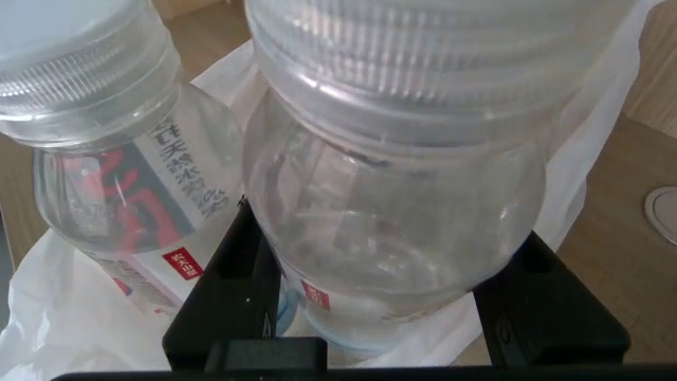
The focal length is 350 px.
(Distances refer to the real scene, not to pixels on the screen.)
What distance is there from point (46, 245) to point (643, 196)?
0.363m

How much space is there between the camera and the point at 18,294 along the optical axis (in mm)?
140

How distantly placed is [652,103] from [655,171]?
6.5cm

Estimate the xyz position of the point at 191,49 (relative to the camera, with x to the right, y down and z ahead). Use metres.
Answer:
(-0.176, -0.171, 0.414)

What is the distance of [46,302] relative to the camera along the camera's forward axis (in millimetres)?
144

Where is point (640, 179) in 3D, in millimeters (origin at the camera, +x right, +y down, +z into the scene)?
(221, -9, 251)

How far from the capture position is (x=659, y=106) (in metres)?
0.276

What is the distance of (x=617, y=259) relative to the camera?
21.5 cm

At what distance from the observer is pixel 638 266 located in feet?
0.693

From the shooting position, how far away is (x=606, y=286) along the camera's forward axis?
206 millimetres

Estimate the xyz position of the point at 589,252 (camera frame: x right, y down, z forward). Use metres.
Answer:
(0.161, 0.039, 0.220)

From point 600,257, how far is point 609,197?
5.4 cm

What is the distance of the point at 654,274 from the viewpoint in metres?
0.207

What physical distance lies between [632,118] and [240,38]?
1.336ft

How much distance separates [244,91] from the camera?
0.755 ft

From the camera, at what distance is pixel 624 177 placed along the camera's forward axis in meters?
0.255

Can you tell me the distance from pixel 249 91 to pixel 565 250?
23.4 cm
